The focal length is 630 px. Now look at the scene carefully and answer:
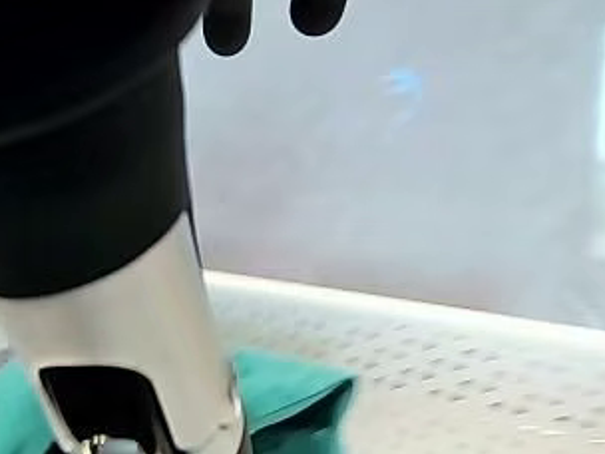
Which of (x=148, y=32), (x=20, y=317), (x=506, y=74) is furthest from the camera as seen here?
(x=506, y=74)

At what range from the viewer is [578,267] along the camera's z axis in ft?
1.958

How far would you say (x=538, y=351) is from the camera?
0.371m

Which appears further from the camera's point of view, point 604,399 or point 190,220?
point 604,399

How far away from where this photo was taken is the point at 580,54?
1.898 feet

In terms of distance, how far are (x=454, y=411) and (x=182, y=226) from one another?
322 mm

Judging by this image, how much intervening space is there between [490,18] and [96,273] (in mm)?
562

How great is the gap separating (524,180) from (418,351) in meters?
0.272

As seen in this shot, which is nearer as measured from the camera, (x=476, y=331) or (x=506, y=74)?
(x=476, y=331)

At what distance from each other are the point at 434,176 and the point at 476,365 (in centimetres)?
25.8

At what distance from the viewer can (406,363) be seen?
1.268 ft

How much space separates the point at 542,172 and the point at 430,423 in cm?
29.4

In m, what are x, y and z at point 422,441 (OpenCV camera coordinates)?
(0.065, 0.121, 0.388)

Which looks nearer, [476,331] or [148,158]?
[148,158]

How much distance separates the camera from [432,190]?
60.7 cm

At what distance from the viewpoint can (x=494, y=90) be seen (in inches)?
23.33

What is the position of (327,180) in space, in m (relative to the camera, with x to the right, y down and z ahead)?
(0.022, -0.046, 0.616)

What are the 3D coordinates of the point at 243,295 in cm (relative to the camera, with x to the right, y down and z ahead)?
(-3.6, 4.2, 38.6)

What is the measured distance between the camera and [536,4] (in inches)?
22.68

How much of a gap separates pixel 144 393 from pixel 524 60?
21.59 inches

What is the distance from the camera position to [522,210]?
0.600 meters

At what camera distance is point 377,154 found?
61.1 cm

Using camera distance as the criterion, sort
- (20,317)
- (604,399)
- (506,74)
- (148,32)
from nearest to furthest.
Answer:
(148,32) → (20,317) → (604,399) → (506,74)
